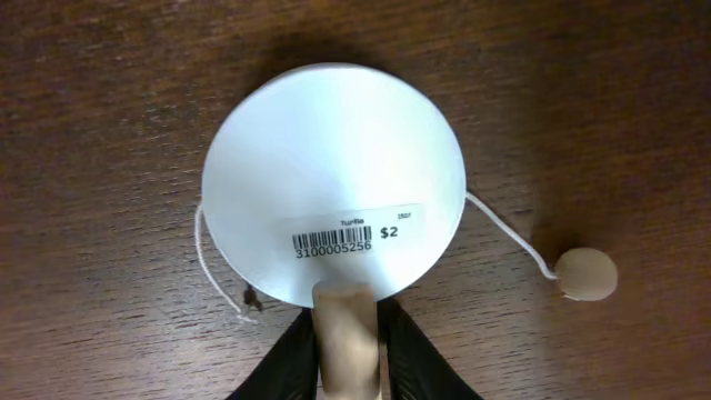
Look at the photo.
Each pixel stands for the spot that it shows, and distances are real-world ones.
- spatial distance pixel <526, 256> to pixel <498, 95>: 0.040 meters.
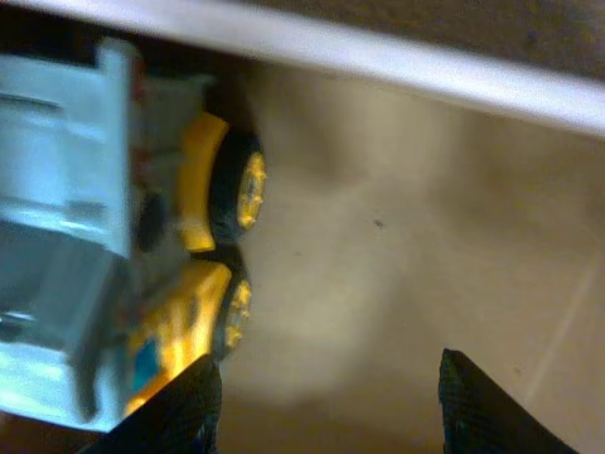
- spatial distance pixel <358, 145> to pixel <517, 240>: 0.061 meters.
